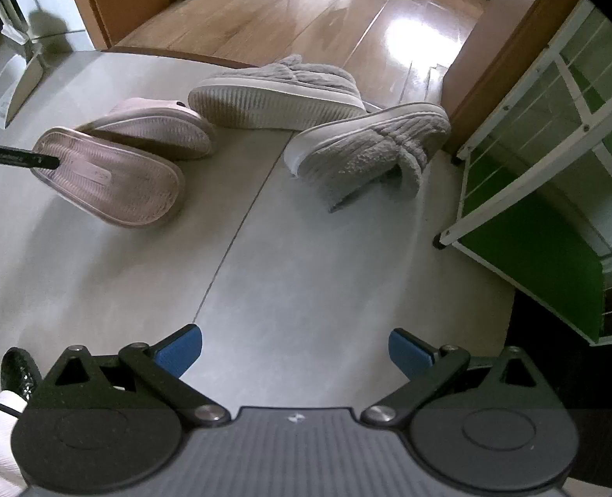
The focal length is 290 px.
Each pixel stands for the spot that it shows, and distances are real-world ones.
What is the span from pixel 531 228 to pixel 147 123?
62.0cm

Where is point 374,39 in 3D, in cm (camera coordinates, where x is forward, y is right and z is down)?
(56.8, 17.9, -53.6)

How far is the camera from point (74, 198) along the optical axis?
284mm

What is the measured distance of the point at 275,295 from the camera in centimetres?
35.6

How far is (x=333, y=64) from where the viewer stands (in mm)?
506

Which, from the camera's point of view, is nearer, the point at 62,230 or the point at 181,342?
the point at 181,342

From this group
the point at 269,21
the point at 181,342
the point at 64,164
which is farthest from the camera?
the point at 269,21

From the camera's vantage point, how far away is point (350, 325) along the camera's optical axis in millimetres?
359

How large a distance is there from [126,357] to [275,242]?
0.308m

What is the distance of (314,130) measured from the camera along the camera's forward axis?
1.104 feet

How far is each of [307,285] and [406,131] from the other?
244 millimetres

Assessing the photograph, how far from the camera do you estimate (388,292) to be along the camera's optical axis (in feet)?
1.245

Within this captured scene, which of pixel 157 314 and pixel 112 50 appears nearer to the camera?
pixel 157 314

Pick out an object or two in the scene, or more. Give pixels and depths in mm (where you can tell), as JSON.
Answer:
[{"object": "sole-up pink slipper", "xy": [111, 178], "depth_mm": 304}, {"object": "white-framed rack", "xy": [532, 158]}]

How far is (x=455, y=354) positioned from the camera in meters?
0.079

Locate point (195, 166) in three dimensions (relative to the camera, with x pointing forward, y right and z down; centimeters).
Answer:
(39.1, -16.4, -12.4)

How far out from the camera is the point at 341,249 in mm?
386

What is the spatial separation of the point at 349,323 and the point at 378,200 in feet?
0.611
